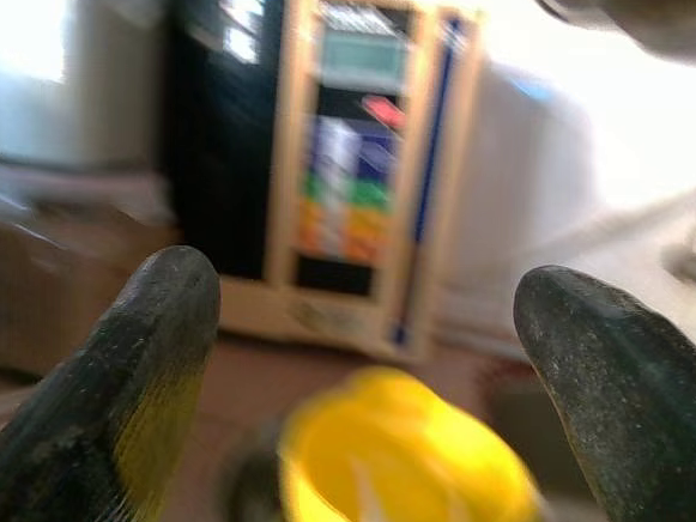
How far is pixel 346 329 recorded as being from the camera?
39.2 cm

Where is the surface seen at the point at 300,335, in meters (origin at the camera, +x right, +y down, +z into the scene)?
(-0.040, 0.061, 0.397)

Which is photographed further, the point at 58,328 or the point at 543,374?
the point at 58,328

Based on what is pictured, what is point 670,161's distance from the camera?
0.492 meters

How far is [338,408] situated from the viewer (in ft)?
0.848

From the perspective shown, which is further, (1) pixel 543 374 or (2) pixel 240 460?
(2) pixel 240 460

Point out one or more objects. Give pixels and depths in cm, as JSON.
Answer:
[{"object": "blurred bowl", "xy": [398, 475], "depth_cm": 25.3}]

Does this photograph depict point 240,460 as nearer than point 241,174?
Yes

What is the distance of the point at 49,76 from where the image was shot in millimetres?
289

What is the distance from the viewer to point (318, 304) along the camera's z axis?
0.389m

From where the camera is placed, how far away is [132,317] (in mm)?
70

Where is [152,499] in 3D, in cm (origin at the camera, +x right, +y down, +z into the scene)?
(-2.8, 3.5, 7.0)

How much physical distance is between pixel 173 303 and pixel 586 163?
20.46 inches

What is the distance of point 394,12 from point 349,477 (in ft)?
0.986

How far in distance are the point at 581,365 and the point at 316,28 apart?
0.327m

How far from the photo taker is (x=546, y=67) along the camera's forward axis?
0.493 m

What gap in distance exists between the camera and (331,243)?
1.231 feet

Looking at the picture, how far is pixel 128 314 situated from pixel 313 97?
0.309 metres
